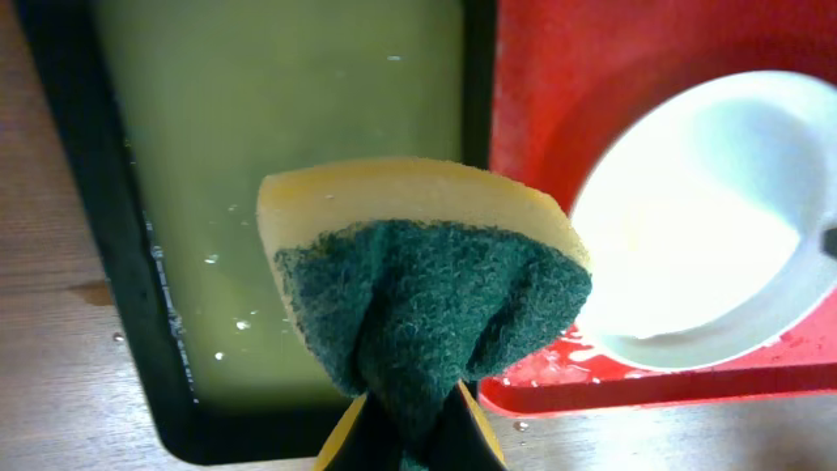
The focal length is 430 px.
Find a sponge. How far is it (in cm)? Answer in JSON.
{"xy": [428, 259], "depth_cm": 7.3}
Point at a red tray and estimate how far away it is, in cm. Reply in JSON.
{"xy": [597, 58], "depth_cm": 22.3}
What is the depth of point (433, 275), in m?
0.073
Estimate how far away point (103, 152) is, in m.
0.199
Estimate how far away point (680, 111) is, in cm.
23.9
